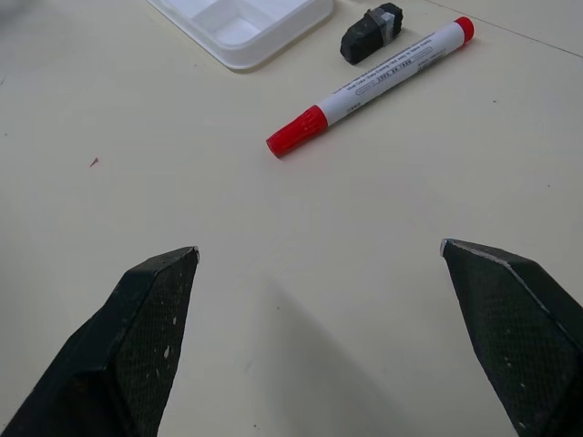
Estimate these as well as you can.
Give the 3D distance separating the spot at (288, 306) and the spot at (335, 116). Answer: 0.103 metres.
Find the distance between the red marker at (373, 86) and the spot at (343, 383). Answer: 0.149 metres.
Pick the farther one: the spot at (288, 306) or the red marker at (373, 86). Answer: The red marker at (373, 86).
